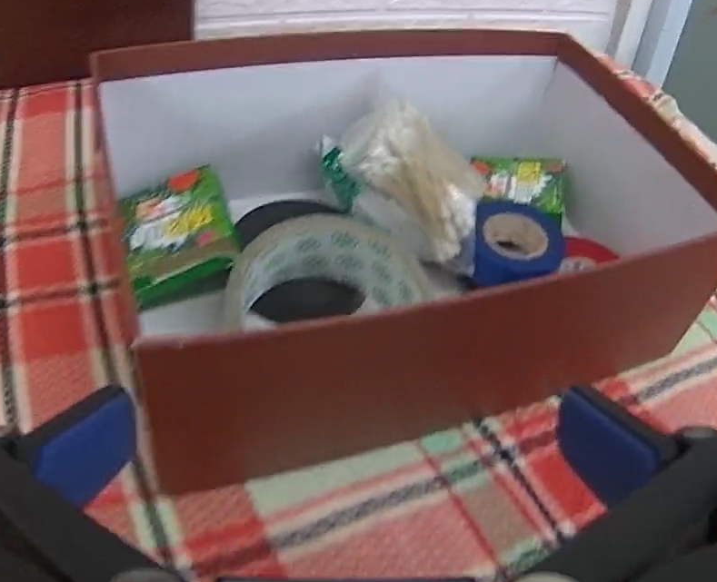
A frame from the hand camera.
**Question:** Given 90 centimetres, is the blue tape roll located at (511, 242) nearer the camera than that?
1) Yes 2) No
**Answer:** 1) Yes

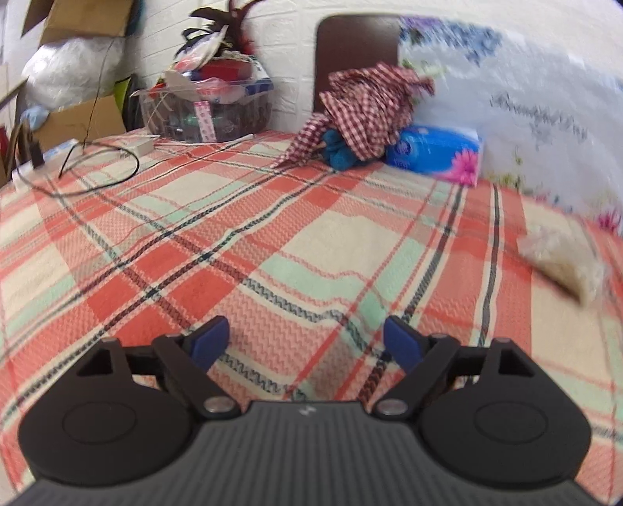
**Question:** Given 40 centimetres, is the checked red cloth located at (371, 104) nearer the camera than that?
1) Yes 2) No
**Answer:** 1) Yes

